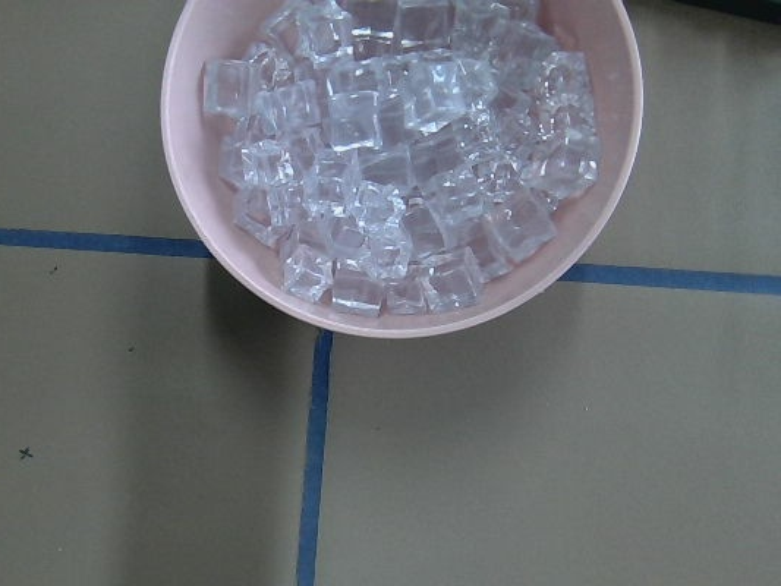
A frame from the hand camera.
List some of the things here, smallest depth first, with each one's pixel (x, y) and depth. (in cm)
pink bowl: [205, 30]; 30.9 cm
clear plastic cube: [437, 98]; 31.5 cm
clear plastic cube: [520, 224]; 31.8 cm
clear plastic cube: [390, 167]; 31.9 cm
clear plastic cube: [456, 198]; 31.9 cm
clear plastic cube: [377, 205]; 31.9 cm
clear plastic cube: [352, 119]; 32.0 cm
clear plastic cube: [419, 224]; 32.0 cm
clear plastic cube: [450, 282]; 32.1 cm
clear plastic cube: [389, 254]; 32.2 cm
clear plastic cube: [331, 182]; 32.2 cm
clear plastic cube: [493, 261]; 32.2 cm
clear plastic cube: [348, 75]; 32.4 cm
clear plastic cube: [227, 84]; 32.4 cm
clear plastic cube: [353, 290]; 32.6 cm
clear plastic cube: [328, 38]; 32.6 cm
clear plastic cube: [265, 163]; 32.7 cm
clear plastic cube: [406, 296]; 32.7 cm
clear plastic cube: [252, 214]; 33.1 cm

